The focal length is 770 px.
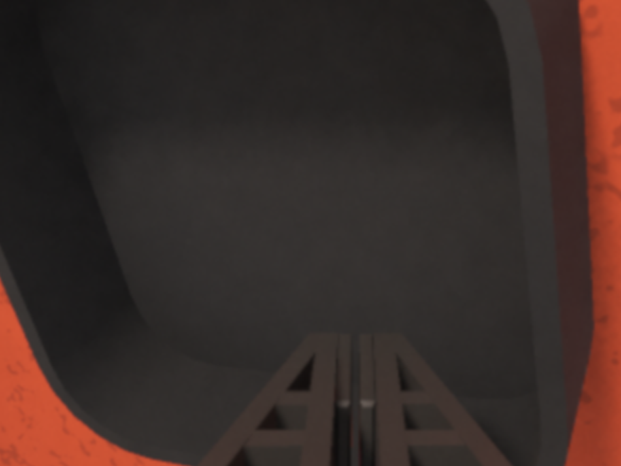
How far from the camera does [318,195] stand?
0.486ft

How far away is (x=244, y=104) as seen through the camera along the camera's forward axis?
0.476 feet

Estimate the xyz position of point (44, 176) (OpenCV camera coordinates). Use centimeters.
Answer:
(-5.4, -1.2, 16.2)

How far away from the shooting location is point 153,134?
0.158 m

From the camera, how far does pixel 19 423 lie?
9.56 inches

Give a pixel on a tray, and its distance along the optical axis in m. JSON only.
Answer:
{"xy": [276, 149], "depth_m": 0.147}

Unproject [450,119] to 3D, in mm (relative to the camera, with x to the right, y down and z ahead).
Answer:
(23, -19, 128)

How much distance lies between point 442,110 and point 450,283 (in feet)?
0.114

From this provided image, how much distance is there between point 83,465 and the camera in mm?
239

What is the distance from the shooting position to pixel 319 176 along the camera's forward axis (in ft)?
0.478

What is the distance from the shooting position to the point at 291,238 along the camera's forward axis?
0.513ft

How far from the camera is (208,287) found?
0.570ft
